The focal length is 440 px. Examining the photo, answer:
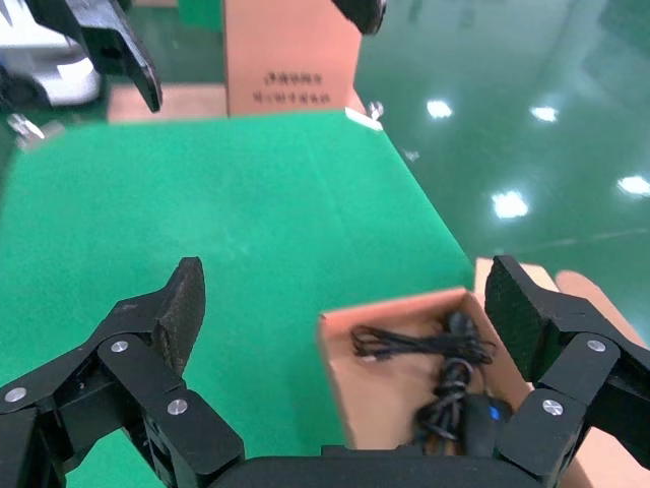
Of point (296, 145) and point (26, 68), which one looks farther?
point (26, 68)

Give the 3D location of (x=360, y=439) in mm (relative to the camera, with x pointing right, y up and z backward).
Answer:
(33, -188, -424)

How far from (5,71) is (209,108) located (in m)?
0.759

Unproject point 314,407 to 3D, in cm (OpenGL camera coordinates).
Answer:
(-1.1, -16.4, -44.2)

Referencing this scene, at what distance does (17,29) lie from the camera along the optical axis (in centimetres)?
161.0

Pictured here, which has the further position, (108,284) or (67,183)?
(67,183)

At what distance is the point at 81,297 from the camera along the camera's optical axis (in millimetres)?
491

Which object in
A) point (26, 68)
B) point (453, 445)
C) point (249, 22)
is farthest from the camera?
point (26, 68)

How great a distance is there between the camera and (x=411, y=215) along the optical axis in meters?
0.659

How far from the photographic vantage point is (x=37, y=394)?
0.085 metres

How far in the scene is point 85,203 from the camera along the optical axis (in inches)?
23.23

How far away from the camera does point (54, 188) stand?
60.0cm

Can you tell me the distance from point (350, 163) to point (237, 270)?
28.3 centimetres

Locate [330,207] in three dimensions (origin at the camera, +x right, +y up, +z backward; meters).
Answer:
(0.008, 0.052, -0.645)

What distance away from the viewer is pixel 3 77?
165.4cm

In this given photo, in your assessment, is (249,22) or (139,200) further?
(249,22)

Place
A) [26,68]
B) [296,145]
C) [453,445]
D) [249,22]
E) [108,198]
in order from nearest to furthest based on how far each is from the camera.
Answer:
[453,445] → [108,198] → [296,145] → [249,22] → [26,68]

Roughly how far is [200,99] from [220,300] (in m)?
1.561

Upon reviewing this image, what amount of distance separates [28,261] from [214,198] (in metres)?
0.240

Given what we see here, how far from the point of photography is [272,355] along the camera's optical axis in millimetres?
475

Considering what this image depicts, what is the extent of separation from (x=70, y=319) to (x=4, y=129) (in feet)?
5.479

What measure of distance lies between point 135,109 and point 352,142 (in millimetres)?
1342

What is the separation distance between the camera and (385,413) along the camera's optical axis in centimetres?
44.6
